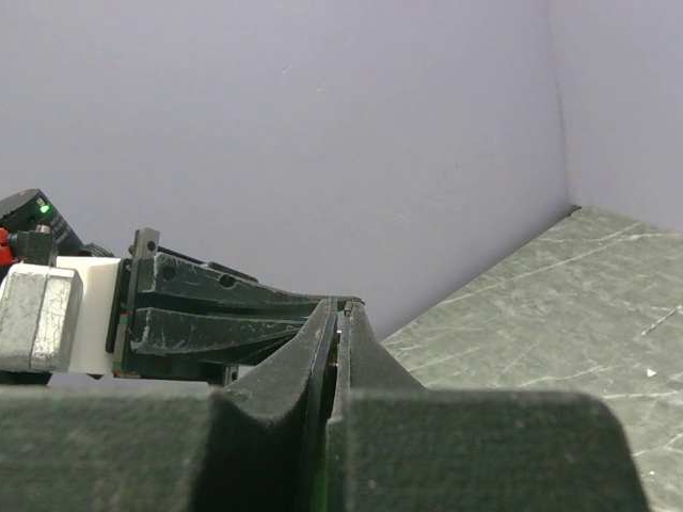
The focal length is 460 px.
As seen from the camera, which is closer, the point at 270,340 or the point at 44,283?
the point at 44,283

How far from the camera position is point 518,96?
78.0 cm

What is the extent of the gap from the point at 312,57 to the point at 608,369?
1.870 ft

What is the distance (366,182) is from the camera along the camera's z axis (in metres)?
0.717

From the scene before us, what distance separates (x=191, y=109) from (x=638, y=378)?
0.655 meters

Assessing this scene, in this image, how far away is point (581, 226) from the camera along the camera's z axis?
2.782ft

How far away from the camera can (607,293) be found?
27.33 inches

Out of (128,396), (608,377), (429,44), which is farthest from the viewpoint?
(429,44)

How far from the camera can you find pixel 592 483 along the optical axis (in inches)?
1.14

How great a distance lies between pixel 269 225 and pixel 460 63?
39.0 cm

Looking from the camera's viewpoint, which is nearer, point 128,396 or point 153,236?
point 128,396

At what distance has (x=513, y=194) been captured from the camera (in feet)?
2.809

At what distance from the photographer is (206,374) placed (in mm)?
270

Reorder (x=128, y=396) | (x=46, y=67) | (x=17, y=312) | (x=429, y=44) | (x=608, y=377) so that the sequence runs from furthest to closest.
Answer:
(x=429, y=44)
(x=608, y=377)
(x=46, y=67)
(x=17, y=312)
(x=128, y=396)

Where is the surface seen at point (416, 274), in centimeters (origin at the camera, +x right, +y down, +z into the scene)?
(13.5, 3.3, 82.2)

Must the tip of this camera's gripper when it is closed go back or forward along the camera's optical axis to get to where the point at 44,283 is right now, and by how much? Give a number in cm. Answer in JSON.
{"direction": "forward", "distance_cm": 4.5}

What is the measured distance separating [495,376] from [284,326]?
0.480 metres

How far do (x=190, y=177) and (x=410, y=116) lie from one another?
33.8 centimetres

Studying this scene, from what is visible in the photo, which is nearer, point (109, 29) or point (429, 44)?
point (109, 29)

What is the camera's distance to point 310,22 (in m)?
0.602

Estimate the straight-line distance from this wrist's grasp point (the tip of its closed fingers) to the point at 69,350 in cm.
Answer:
13.1

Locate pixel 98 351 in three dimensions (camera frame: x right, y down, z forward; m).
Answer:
(-0.114, 0.045, 0.222)

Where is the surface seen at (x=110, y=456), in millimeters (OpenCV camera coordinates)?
(-15, 13, 31)

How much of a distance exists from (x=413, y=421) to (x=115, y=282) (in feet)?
0.770

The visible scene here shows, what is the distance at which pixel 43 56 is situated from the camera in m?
0.504

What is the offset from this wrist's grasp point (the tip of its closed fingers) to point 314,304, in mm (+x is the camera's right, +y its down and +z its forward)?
(-16, 10, 121)

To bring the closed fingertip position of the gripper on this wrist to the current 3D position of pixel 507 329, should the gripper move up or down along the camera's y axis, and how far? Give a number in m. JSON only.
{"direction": "down", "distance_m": 0.096}
